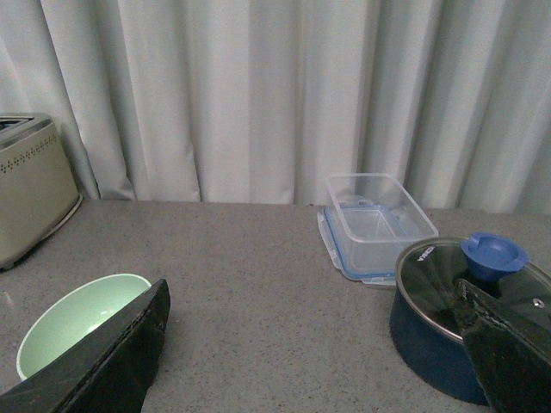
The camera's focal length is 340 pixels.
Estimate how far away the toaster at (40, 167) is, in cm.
59.6
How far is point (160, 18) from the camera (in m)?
0.53
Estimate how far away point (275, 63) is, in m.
0.57
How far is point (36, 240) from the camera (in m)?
0.57
